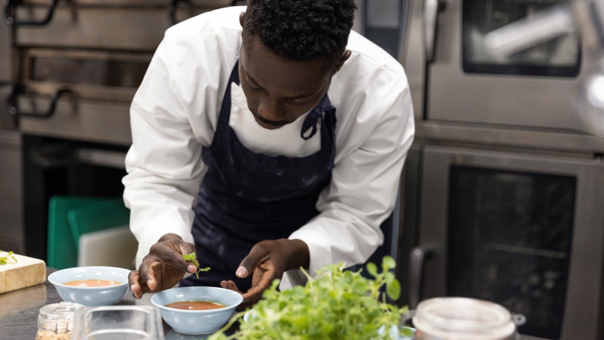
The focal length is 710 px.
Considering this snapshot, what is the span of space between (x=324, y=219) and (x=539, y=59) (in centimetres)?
92

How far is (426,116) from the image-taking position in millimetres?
2255

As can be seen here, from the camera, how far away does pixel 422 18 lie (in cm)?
218

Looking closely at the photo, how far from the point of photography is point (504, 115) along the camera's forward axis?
213 cm

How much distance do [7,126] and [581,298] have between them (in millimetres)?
2350

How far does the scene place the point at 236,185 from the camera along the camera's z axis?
5.30 feet

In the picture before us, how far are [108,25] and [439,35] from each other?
4.32 feet

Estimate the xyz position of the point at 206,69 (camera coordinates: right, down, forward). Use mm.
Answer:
(-201, -211, 1495)

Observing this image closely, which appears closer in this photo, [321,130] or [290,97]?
[290,97]

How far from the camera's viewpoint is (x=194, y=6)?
8.37 ft

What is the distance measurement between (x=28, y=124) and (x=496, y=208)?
1944 millimetres

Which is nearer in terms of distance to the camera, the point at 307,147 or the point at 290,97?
the point at 290,97

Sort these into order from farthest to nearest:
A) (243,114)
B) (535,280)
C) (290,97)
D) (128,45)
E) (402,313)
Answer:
(128,45), (535,280), (243,114), (290,97), (402,313)

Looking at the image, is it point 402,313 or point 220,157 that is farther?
point 220,157

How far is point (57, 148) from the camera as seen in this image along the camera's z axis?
3047 millimetres

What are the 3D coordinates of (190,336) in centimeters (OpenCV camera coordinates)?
(-17, 26, 111)

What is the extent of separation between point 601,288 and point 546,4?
32.4 inches

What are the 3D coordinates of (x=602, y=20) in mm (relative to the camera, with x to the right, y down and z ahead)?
(272, -135, 648)

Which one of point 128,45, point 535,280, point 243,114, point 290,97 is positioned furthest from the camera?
point 128,45

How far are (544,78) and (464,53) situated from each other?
0.25 m

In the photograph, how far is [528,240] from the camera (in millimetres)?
2160

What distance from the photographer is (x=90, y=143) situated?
3117 millimetres

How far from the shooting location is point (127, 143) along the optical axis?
275 centimetres
